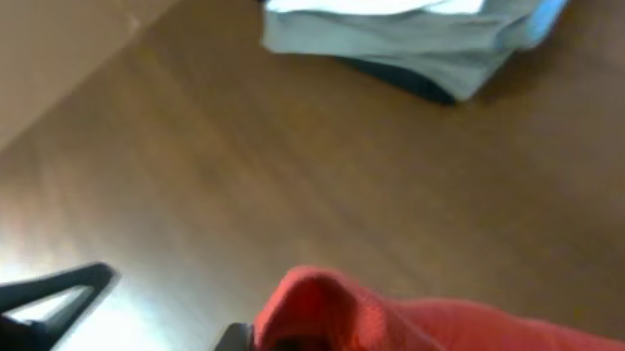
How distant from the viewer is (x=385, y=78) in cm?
47.1

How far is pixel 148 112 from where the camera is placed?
579mm

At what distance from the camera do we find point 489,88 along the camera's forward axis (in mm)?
432

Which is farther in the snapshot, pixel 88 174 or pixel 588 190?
pixel 88 174

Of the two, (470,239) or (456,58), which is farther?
(456,58)

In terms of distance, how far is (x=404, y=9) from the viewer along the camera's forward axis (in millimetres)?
449

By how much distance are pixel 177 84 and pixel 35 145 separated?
0.232 m

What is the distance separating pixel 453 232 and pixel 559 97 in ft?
0.464

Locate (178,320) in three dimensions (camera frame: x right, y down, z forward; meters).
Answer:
(-0.117, 0.126, 0.413)

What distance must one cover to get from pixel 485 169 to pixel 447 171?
1.09 inches

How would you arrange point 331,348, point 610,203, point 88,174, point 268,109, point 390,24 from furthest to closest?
point 88,174 > point 268,109 > point 390,24 > point 610,203 > point 331,348

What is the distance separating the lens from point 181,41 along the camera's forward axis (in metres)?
0.637

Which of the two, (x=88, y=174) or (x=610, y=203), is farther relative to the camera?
(x=88, y=174)

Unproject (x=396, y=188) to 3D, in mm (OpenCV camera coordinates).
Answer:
(68, 11, 410)

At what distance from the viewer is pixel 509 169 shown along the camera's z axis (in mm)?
388

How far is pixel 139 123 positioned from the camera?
1.884ft

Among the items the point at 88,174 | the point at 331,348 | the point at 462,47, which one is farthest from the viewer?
the point at 88,174

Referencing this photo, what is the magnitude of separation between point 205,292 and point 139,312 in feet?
0.228

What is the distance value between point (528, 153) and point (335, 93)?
18.5 cm

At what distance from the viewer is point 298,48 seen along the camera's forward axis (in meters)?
0.498

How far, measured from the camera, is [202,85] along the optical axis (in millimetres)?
570

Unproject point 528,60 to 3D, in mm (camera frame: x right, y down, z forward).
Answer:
(183, -99, 434)

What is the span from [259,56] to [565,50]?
30.6 cm
